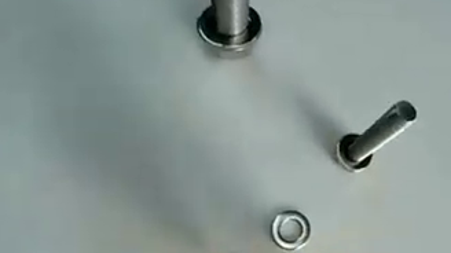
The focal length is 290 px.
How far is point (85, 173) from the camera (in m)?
0.136
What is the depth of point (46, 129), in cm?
14.3
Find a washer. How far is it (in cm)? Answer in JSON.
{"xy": [288, 216], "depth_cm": 13.4}
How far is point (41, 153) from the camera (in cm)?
13.8
